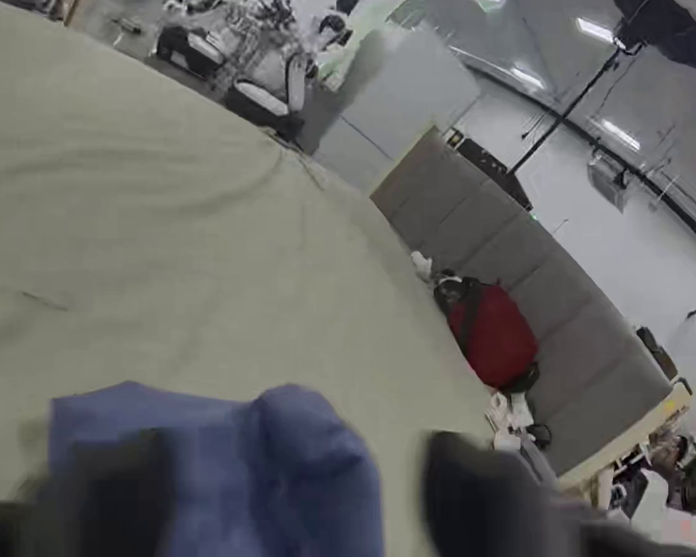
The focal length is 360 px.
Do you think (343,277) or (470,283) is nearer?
(343,277)

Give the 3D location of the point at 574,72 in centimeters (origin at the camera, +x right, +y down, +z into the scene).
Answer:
(514.3, -443.9, 609.2)

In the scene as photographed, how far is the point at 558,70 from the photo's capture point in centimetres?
655.5

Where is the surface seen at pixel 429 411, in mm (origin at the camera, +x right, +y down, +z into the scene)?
(122, 193, 496)

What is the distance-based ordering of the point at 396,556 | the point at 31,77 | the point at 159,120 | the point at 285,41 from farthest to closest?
1. the point at 285,41
2. the point at 159,120
3. the point at 31,77
4. the point at 396,556

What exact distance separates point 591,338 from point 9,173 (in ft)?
3.58

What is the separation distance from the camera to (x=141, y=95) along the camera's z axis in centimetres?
54.8

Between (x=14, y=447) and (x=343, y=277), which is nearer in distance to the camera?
(x=14, y=447)

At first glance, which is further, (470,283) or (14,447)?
(470,283)

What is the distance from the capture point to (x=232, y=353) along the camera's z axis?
0.30 metres

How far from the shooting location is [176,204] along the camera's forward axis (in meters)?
0.39

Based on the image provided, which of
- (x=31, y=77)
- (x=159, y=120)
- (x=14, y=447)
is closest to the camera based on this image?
(x=14, y=447)

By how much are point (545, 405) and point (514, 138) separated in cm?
722.8

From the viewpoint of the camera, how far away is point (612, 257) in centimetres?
527.4

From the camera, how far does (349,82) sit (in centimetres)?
323.1

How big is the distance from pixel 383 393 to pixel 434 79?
11.145 ft

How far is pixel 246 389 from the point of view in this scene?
0.911 ft

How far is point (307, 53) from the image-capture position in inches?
99.47

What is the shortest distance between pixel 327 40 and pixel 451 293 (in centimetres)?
251.0

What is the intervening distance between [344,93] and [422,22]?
1.02 metres

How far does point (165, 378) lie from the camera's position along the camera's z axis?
0.23 m

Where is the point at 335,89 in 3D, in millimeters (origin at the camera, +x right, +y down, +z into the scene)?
(-84, -1913, 3322)

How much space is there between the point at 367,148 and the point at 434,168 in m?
2.35
